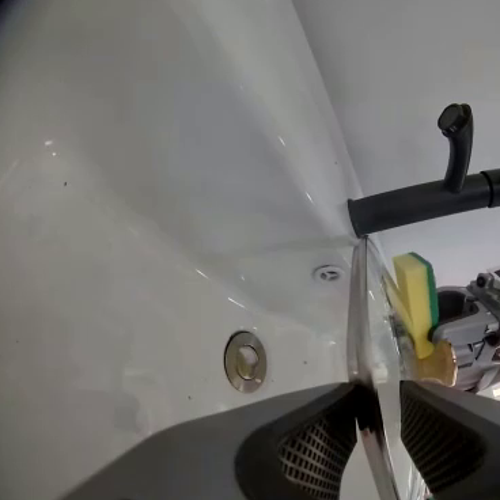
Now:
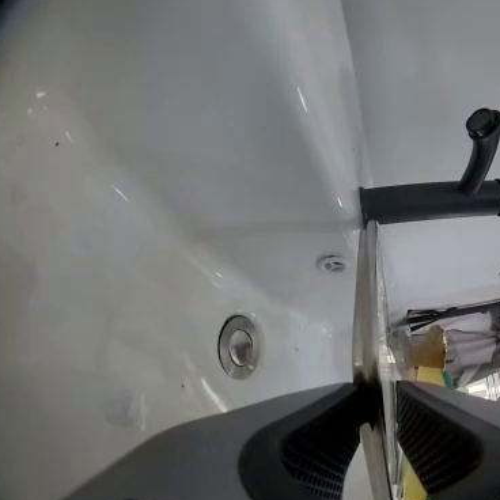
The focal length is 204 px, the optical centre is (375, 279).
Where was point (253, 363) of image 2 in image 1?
[260, 377]
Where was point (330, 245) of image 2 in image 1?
[323, 255]
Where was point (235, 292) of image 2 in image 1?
[240, 309]
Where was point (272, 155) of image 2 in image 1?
[253, 178]
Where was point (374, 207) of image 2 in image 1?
[363, 216]
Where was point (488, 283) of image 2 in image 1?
hidden
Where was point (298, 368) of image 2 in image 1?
[308, 381]
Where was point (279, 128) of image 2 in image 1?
[254, 153]
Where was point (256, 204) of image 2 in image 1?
[246, 224]
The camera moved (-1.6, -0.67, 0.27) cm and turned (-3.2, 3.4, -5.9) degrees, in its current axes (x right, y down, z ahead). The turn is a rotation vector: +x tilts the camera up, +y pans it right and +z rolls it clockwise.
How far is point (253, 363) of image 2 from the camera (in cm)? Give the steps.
Same point in image 1: (260, 377)
Lens distortion: too large to triangulate
Depth ≈ 17.5 cm
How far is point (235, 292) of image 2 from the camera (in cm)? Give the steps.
Same point in image 1: (240, 309)
Lens distortion: too large to triangulate
Depth ≈ 16.7 cm
